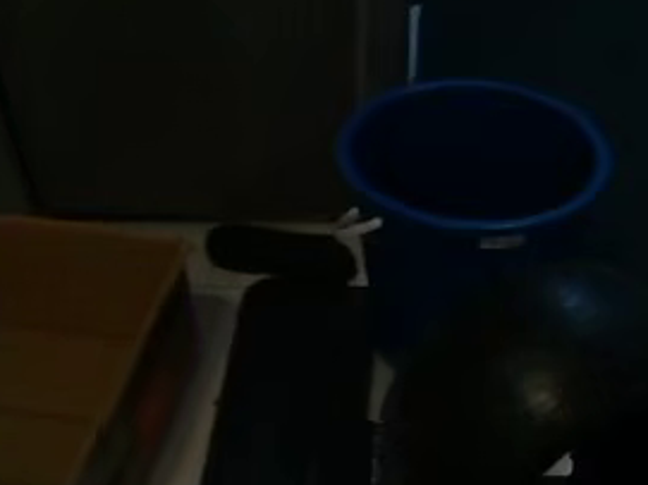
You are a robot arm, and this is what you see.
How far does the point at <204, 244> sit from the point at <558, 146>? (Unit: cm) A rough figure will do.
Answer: Just about 49 cm.
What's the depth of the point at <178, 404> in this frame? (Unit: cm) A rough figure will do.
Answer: Maybe 108 cm.
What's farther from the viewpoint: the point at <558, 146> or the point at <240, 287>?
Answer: The point at <240, 287> is further.
